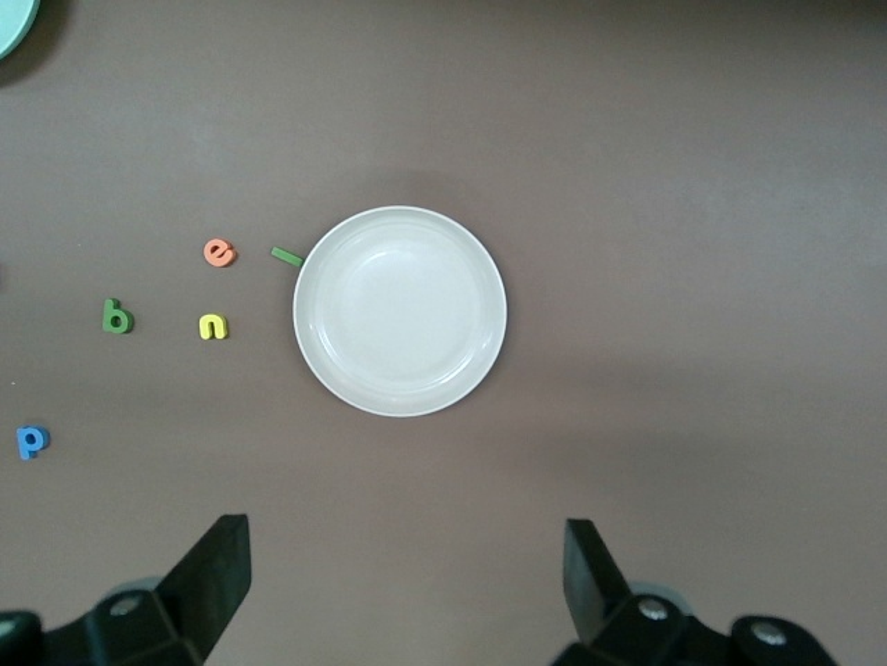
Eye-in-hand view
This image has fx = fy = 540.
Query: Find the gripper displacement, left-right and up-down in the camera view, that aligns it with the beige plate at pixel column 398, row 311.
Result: Left 0.033 m; up 0.041 m.
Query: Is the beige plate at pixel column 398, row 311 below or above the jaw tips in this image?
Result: Above.
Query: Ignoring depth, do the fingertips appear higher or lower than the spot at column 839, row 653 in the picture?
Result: Higher.
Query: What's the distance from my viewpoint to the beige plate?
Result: 0.519 m.
